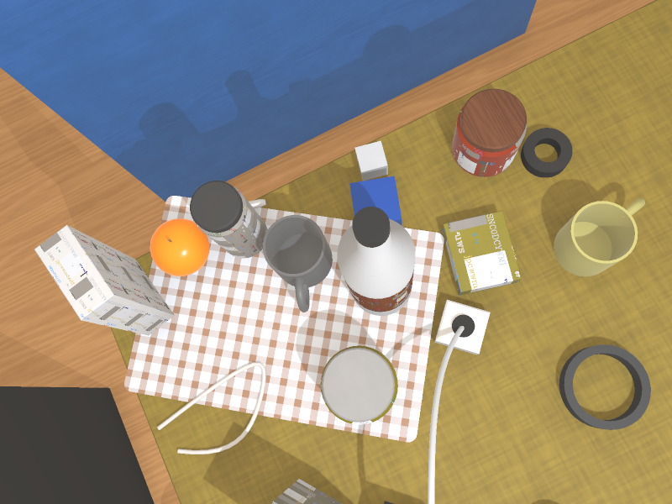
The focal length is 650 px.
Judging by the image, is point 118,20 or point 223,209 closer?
point 223,209

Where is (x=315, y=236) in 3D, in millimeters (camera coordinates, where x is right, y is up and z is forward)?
(-26, 20, 823)

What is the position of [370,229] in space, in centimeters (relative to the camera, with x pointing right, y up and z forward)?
(2.7, 1.8, 51.2)

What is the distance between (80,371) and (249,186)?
0.61 m

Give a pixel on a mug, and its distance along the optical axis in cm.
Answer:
(298, 254), 82.0 cm

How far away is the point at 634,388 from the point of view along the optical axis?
2.474 ft

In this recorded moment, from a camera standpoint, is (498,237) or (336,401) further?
(498,237)

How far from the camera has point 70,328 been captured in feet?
5.25

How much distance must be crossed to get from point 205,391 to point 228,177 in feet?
3.00

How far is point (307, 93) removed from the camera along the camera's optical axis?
4.656ft

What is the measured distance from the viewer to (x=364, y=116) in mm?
1644

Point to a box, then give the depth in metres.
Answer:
(103, 283), 0.651 metres

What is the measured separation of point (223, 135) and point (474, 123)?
79.7 cm

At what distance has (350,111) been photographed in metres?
1.60

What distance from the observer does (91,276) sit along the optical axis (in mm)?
654

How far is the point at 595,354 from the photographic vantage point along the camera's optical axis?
0.74 m

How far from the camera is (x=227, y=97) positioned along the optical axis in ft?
4.20

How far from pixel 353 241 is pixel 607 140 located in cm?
42.5

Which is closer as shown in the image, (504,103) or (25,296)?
(504,103)
